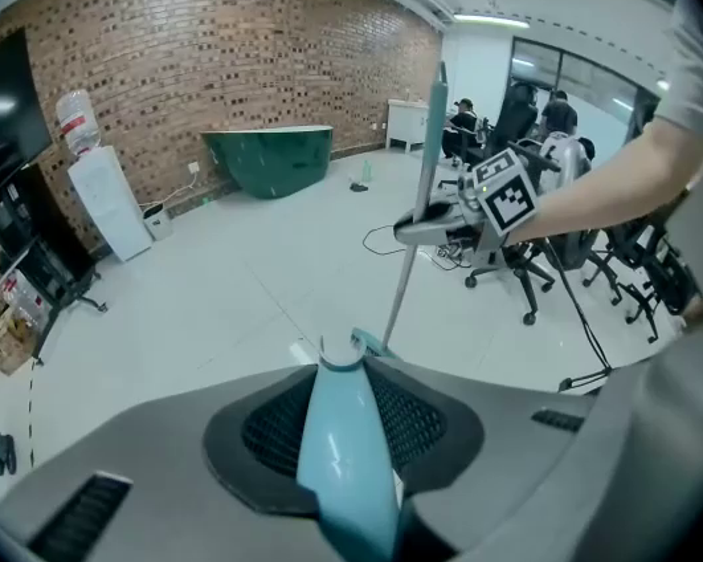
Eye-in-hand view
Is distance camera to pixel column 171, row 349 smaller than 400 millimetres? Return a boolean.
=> false
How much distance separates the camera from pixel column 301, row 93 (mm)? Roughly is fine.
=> 1513 millimetres
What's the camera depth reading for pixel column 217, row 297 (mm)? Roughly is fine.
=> 901 millimetres
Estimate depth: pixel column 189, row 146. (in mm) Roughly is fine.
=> 1152 millimetres
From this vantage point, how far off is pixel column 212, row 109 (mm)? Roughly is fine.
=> 1087 millimetres
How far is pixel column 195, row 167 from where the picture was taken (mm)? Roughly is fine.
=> 1292 millimetres
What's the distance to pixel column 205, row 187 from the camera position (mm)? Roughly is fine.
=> 1467 millimetres
